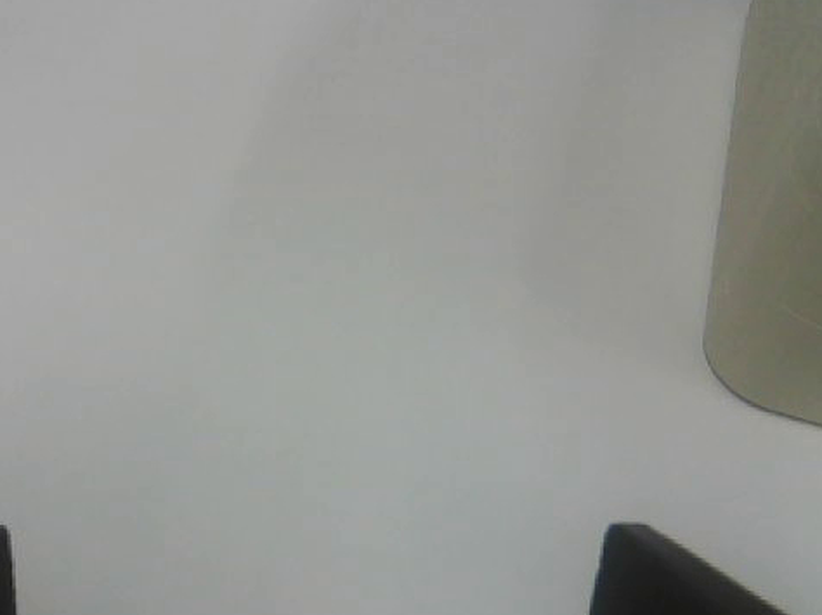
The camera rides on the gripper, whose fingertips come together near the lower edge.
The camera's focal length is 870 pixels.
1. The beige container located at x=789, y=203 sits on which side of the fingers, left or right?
Right.
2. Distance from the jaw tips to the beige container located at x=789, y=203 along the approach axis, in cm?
23 cm.
